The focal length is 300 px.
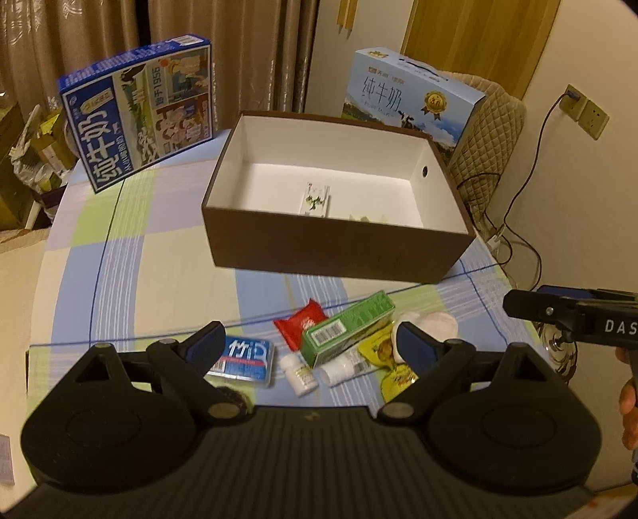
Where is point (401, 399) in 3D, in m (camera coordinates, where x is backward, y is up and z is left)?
(-0.064, -0.036, -0.022)

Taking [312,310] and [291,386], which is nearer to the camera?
[291,386]

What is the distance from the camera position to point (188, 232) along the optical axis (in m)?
0.432

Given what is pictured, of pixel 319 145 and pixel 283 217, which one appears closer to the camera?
pixel 283 217

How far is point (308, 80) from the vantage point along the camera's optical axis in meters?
1.315

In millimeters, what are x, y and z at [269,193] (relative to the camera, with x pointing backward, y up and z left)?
(-502, 104, 72)

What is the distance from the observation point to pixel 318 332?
312mm

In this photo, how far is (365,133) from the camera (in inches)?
19.24

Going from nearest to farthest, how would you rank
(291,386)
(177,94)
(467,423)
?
(467,423) → (291,386) → (177,94)

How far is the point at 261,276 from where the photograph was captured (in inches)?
15.94

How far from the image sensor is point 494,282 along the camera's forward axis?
0.451 metres

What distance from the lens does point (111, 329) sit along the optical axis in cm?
32.1

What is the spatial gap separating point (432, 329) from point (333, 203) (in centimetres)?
27.1

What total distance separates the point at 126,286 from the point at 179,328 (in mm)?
108

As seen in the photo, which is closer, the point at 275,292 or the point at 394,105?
the point at 275,292

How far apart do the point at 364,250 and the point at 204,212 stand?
19.7cm

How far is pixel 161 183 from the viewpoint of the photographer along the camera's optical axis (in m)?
0.487

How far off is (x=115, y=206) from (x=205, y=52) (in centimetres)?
31.8

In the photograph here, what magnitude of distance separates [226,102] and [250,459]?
1.621 metres

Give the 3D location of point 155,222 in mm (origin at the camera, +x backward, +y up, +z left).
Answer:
(-434, 51, 254)

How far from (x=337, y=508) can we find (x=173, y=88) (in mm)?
574

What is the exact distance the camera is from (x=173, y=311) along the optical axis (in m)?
0.355

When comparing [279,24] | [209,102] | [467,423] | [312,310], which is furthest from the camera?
[279,24]
